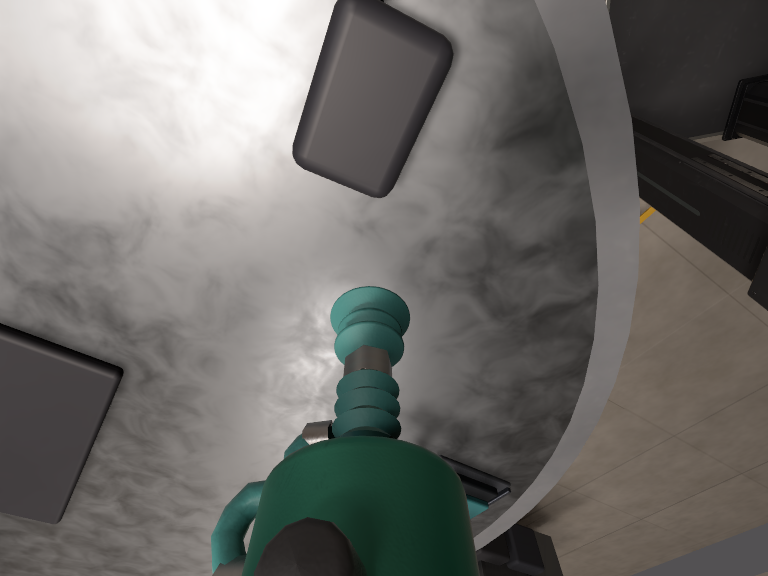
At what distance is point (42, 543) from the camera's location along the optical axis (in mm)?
774

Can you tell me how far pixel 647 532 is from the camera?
2.866m

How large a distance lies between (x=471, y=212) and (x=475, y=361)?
7.93 inches

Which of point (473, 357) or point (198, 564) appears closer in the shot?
point (473, 357)

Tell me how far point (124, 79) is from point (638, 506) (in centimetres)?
341.0

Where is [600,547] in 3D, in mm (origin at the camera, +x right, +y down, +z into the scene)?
(1640, 1965, 3007)

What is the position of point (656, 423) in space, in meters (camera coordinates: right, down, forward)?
(1.450, 0.721, 2.113)

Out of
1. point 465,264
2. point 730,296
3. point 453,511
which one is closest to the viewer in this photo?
point 453,511

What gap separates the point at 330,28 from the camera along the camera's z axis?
26.9 cm

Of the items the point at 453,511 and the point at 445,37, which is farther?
the point at 445,37

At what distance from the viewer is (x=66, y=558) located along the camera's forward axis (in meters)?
0.815

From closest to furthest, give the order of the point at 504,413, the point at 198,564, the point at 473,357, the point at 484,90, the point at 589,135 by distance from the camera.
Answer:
1. the point at 484,90
2. the point at 589,135
3. the point at 473,357
4. the point at 504,413
5. the point at 198,564

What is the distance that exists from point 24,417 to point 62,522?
0.352m

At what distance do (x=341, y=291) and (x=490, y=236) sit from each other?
0.164 m

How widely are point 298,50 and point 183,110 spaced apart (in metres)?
0.106

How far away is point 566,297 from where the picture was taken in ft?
1.421

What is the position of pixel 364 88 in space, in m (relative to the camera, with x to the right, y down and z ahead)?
(-0.014, -0.143, 0.284)

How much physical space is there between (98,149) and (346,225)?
0.219 metres

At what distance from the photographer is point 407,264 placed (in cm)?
40.7

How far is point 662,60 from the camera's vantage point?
2.973ft

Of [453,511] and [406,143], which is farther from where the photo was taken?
[406,143]

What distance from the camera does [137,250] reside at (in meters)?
0.394

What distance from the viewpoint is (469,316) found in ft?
1.469
